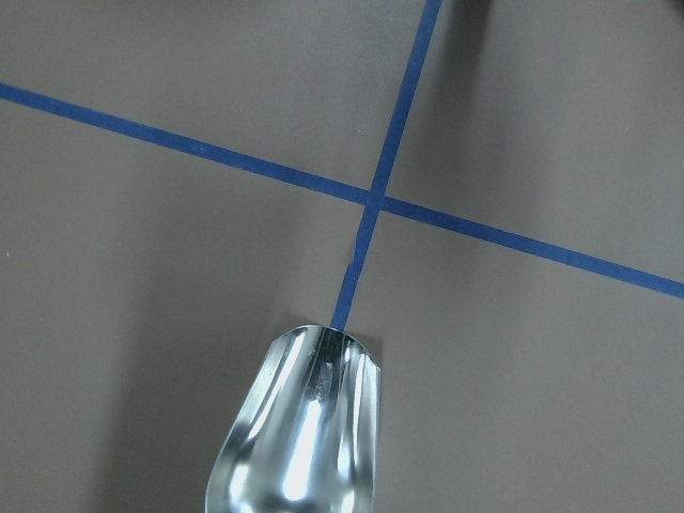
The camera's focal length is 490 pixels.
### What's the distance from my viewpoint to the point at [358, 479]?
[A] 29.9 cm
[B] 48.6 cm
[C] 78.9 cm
A

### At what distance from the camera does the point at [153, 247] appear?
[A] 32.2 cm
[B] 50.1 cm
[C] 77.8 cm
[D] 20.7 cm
A

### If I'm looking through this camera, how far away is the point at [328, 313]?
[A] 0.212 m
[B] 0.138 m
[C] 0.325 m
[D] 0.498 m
C

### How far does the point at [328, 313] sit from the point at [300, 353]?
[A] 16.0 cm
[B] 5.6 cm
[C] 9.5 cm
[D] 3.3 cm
D

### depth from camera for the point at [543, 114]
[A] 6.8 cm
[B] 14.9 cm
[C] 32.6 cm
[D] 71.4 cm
C

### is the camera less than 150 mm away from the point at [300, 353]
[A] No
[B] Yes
A

